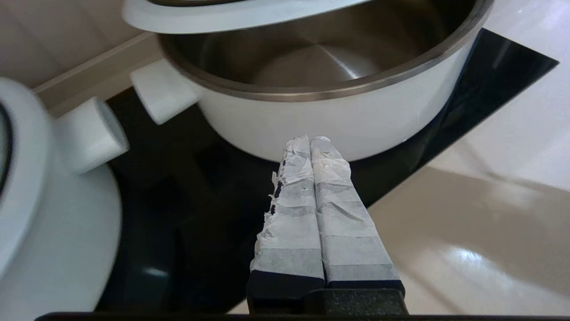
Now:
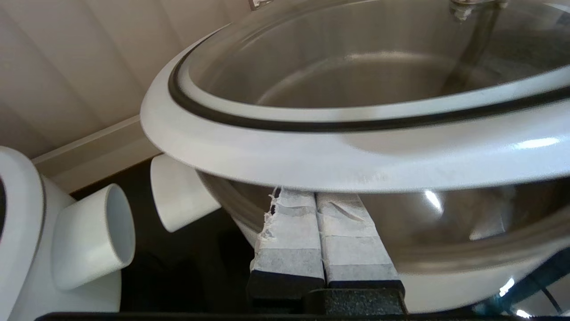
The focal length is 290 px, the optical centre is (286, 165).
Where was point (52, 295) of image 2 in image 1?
[67, 176]
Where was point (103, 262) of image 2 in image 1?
[105, 150]
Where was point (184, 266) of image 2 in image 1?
[170, 168]
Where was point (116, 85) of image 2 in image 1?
[74, 22]
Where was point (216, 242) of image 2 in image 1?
[195, 146]
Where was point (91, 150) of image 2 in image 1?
[58, 91]
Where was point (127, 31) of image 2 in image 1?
out of view
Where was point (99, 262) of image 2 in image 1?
[101, 150]
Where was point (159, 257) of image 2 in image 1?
[146, 165]
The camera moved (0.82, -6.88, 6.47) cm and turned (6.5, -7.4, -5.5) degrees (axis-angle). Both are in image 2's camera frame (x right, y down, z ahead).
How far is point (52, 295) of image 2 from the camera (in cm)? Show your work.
In image 1: (67, 176)
Lens distortion: small
Without the rotation = (67, 176) rotated by (-6.5, 7.4, 5.5) degrees = (118, 189)
Disparity in y = 189 - 295 = -106 px
Pixels from centre = 189 - 165 = 24 px
Depth = (focal length * move down - pixels from centre * move ahead) / disparity = (290 * (-6.88) - 24 * 6.47) / (-106) = (-1995.2 - 155.28) / (-106) = -2150.48 / (-106) = 20.3 cm
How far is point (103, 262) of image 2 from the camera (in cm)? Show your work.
In image 1: (105, 150)
Lens distortion: small
Without the rotation = (105, 150) rotated by (-6.5, 7.4, 5.5) degrees = (154, 168)
Disparity in y = 168 - 262 = -94 px
Pixels from centre = 168 - 165 = 3 px
Depth = (focal length * move down - pixels from centre * move ahead) / disparity = (290 * (-6.88) - 3 * 6.47) / (-94) = (-1995.2 - 19.41) / (-94) = -2014.61 / (-94) = 21.4 cm
